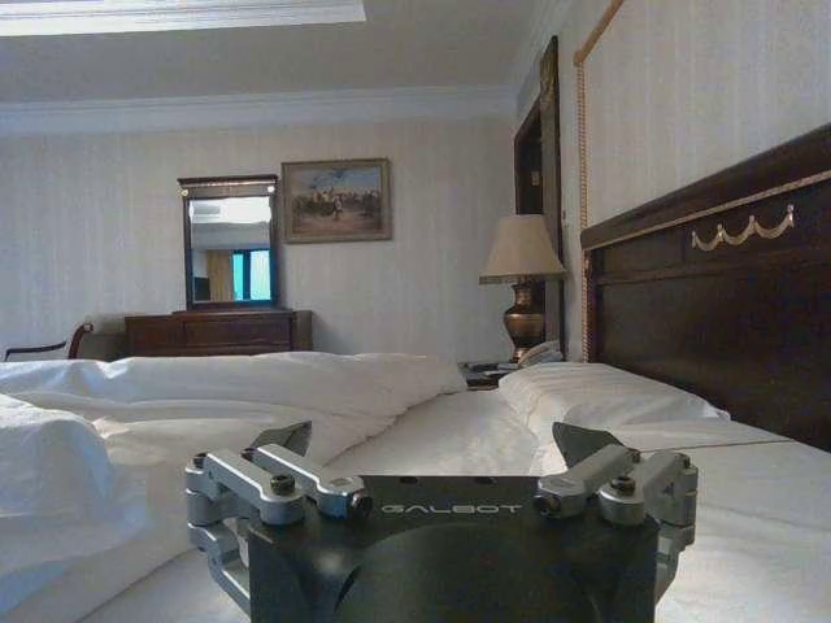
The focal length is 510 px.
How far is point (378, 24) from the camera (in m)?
2.864
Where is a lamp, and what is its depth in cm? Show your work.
Pixel: (523, 258)
Endpoints: (500, 220), (543, 330)
Size in pixels = √((543 - 500)² + (330 - 220)²) = 118 px
Real size ≈ 57.9 cm
Distance from the camera = focal length × real size / size in pixels = 510 × 57.9 / 118 = 250.2 cm
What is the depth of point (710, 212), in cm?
114.5
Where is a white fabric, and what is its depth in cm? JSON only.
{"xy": [584, 395], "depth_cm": 125.0}
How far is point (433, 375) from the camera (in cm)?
160.5
